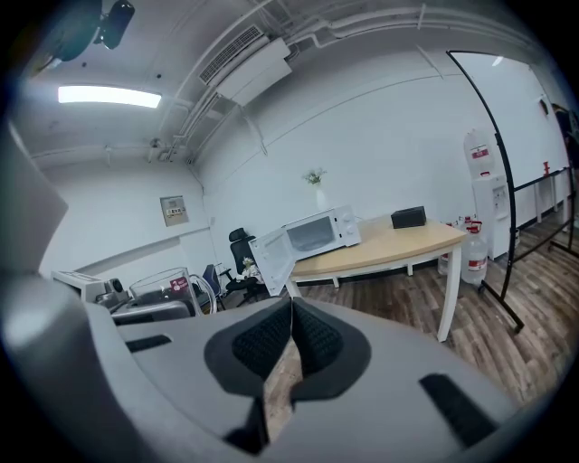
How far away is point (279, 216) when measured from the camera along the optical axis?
194.7 cm

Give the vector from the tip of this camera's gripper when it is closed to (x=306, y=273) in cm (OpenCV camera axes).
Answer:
(8.8, 18.3, 62.3)

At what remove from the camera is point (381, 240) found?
723 millimetres

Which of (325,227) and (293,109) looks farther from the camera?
(293,109)

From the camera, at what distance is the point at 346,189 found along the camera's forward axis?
4.826 ft

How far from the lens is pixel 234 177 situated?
7.253ft

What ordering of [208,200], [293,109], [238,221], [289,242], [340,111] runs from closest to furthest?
1. [289,242]
2. [340,111]
3. [293,109]
4. [238,221]
5. [208,200]

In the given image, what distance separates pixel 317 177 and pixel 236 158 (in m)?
1.863

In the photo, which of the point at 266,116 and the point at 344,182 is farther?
the point at 266,116

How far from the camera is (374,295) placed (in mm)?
1256

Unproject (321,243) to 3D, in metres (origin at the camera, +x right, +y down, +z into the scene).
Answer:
(0.205, 0.088, 0.913)

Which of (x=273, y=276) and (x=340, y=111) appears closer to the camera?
(x=273, y=276)

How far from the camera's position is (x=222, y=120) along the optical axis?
1927 millimetres

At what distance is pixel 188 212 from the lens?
2.400 metres

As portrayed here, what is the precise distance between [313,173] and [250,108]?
6.832ft

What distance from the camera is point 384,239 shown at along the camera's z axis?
708 millimetres

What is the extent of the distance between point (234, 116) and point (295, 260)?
2738mm

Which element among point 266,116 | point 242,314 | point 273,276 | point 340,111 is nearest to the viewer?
point 242,314

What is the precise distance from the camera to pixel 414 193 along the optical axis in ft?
3.708

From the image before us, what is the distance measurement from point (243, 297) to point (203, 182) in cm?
262.0

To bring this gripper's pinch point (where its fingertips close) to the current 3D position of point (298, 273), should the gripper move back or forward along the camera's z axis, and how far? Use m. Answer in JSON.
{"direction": "forward", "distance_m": 0.647}

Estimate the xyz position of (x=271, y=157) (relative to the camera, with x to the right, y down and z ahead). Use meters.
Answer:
(-0.284, -1.054, 1.817)

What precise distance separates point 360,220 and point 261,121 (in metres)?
2.041

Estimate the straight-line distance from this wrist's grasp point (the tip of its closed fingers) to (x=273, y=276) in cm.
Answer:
47.2

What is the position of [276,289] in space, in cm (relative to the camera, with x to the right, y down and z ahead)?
(-6.3, 24.6, 54.0)

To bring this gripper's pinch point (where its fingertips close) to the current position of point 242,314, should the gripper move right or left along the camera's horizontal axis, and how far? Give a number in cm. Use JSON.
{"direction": "left", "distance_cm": 2.6}

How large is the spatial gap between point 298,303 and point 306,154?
182.5 centimetres
